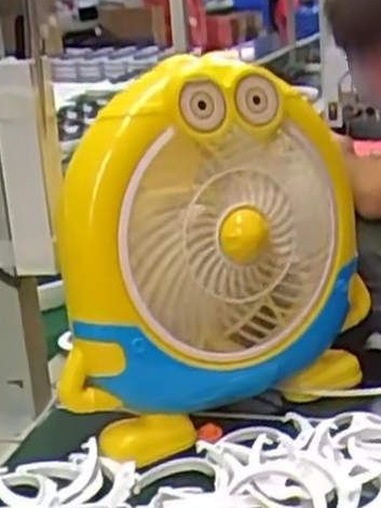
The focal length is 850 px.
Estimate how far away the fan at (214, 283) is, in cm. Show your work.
Endpoints: (184, 53), (184, 449)
Physical span: about 30.1 cm
Span in pixels = 449 - 53 = 396 px
Distance from the camera = focal length * physical span / span in pixels = 850 * 30.1 / 396 = 64.6 cm
